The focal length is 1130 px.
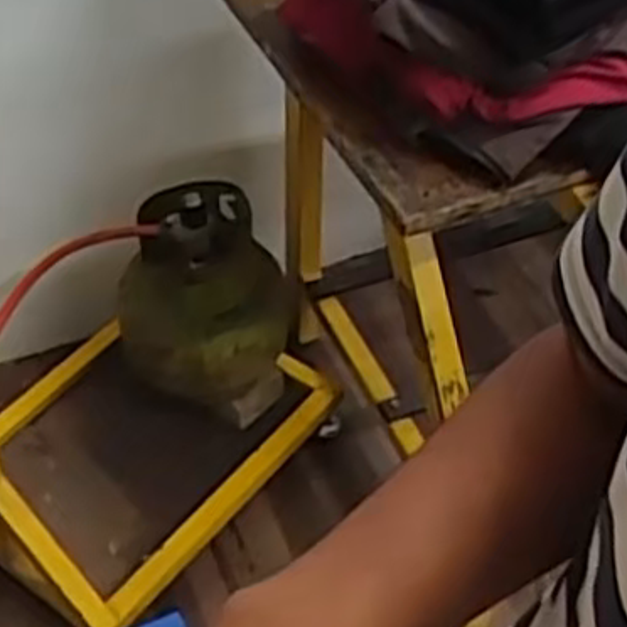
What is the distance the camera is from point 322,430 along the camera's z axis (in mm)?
1856

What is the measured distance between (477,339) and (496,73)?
1119mm

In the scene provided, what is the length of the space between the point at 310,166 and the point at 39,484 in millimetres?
710

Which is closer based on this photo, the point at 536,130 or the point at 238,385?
the point at 536,130

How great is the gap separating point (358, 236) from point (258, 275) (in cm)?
50.2

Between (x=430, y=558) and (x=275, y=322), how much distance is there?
1.350 metres

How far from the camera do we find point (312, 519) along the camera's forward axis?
73.78 inches

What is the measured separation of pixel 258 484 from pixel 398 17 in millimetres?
888

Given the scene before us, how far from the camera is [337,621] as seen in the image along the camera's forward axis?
0.338 metres

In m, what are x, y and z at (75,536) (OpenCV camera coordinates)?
(-0.359, 0.336, 1.699)

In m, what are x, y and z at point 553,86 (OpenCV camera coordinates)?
(0.216, -0.204, 1.027)

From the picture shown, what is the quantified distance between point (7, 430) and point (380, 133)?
0.956 meters

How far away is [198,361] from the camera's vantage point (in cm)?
159.5

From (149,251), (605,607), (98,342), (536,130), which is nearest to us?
(605,607)

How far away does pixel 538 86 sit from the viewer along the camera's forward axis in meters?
1.026

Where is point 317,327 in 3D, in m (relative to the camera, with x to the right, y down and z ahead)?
(0.007, 0.026, 2.039)

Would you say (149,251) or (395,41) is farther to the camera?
(149,251)

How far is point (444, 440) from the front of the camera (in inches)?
17.25

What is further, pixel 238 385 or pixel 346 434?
pixel 346 434

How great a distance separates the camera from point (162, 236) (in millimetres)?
1635

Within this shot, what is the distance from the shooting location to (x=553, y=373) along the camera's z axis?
0.455 meters

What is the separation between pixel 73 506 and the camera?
1.716 metres

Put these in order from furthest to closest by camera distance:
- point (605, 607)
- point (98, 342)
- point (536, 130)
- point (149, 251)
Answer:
point (98, 342)
point (149, 251)
point (536, 130)
point (605, 607)
